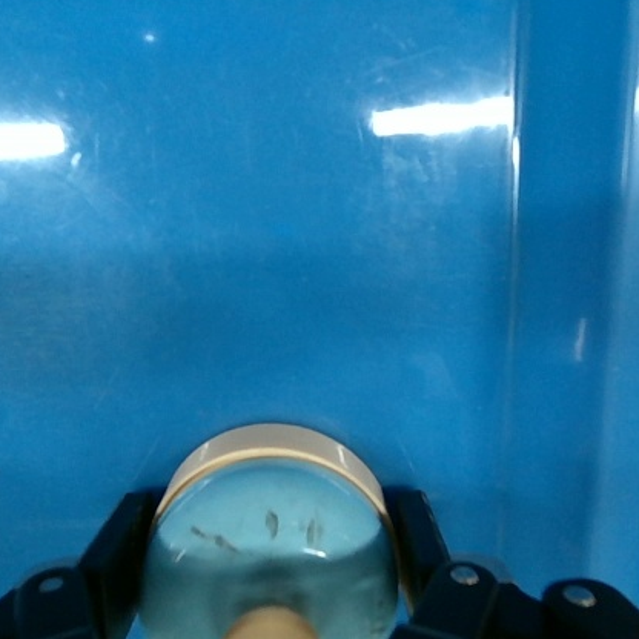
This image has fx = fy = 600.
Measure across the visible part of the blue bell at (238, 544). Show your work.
Actual size ≈ 5.5 cm
Endpoints: (149, 544), (395, 544)
Apparent size = 395 − 149 = 246 px
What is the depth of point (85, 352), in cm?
14.8
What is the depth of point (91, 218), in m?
0.14
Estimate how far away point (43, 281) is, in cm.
14.4
